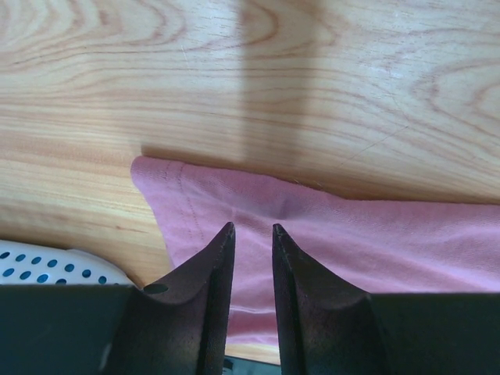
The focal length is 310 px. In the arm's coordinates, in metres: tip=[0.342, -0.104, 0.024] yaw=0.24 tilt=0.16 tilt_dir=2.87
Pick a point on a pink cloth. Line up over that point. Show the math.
Pink cloth: pixel (386, 246)
Where the gripper would land: (254, 223)
Gap right in the picture ≈ 0.064 m
Gap up in the picture ≈ 0.001 m
Picture right, in the arm's axes = (cos(yaw), sin(yaw)) = (cos(0.24), sin(0.24)) = (0.971, 0.238)
Picture up, in the arm's axes = (-sin(yaw), cos(yaw)) = (-0.238, 0.971)
Move = gap right × picture right + gap up × picture up = 0.064 × (0.971, 0.238) + 0.001 × (-0.238, 0.971) = (0.062, 0.016) m
New position = tip + move = (0.342, -0.104) + (0.062, 0.016) = (0.404, -0.088) m
Length of the move = √(0.062² + 0.016²) = 0.064 m
Already lined up (within 0.02 m)? 0.064 ≥ 0.02, so no
